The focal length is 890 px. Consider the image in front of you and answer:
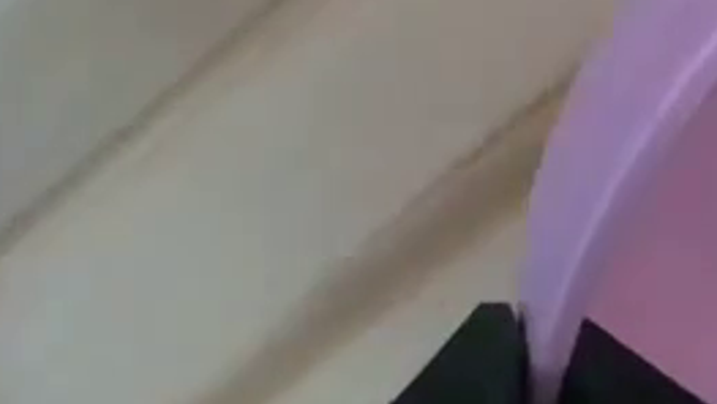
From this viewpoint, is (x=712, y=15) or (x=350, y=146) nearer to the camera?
(x=712, y=15)

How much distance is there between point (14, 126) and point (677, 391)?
0.491 ft

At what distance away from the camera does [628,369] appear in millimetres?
83

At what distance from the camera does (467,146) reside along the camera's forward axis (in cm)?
20.6

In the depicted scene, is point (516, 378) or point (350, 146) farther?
point (350, 146)

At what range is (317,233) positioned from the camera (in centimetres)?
20.7

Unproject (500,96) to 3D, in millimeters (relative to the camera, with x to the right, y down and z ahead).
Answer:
(33, -24, 202)

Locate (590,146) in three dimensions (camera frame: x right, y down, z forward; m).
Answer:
(0.024, -0.006, 0.088)

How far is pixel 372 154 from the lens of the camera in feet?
0.66

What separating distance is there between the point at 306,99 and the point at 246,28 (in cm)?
2.0

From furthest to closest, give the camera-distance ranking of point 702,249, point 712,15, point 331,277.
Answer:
point 331,277, point 702,249, point 712,15

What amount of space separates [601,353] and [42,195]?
13.9 cm

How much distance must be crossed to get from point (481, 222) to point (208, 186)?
0.213 ft

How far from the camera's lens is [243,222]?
0.20 m

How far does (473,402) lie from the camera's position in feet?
0.25

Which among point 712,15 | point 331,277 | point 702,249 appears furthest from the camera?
point 331,277

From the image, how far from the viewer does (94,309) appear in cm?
20.5

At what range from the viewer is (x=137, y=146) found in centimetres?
19.2

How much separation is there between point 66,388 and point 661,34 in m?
0.17

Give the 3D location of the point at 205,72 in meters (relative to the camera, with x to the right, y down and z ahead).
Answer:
(-0.031, -0.027, 0.189)

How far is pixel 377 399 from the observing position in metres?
0.23

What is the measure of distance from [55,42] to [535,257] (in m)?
0.12

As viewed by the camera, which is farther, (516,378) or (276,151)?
(276,151)
